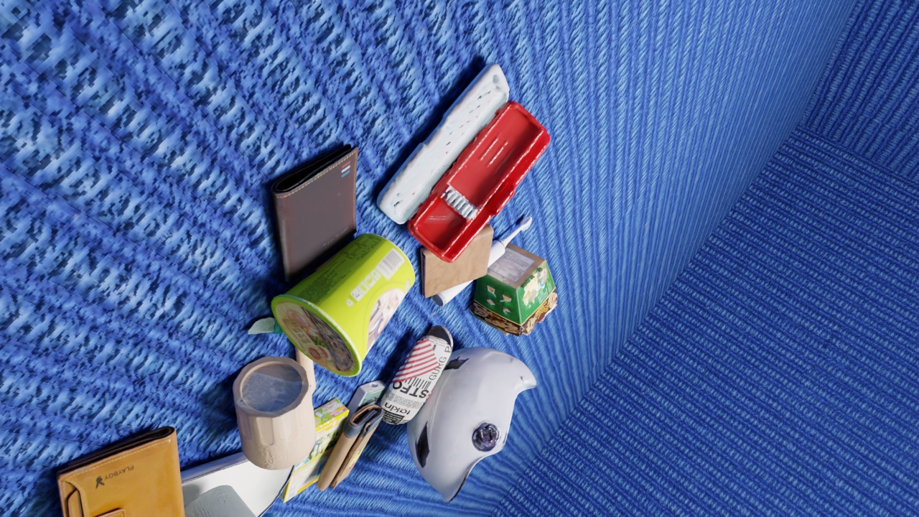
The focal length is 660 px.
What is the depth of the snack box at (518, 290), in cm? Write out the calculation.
Edges: (544, 259), (487, 323)
Physical span ~ 13.9 cm
Span in the image = sqrt((544 - 487)**2 + (323 - 259)**2) = 86 px
Depth = focal length * physical span / span in the image = 660 * 13.9 / 86 = 106.7 cm
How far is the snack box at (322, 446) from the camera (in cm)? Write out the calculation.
Edges: (335, 397), (287, 501)
Physical span ~ 15.8 cm
Span in the image = sqrt((335 - 287)**2 + (501 - 397)**2) = 115 px
Depth = focal length * physical span / span in the image = 660 * 15.8 / 115 = 90.7 cm
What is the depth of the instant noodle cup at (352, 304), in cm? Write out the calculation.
Edges: (378, 235), (304, 354)
Physical span ~ 14.5 cm
Span in the image = sqrt((378 - 304)**2 + (354 - 235)**2) = 140 px
Depth = focal length * physical span / span in the image = 660 * 14.5 / 140 = 68.4 cm
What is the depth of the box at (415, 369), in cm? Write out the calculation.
Edges: (447, 330), (387, 423)
Physical span ~ 17.1 cm
Span in the image = sqrt((447 - 387)**2 + (423 - 330)**2) = 111 px
Depth = focal length * physical span / span in the image = 660 * 17.1 / 111 = 101.7 cm
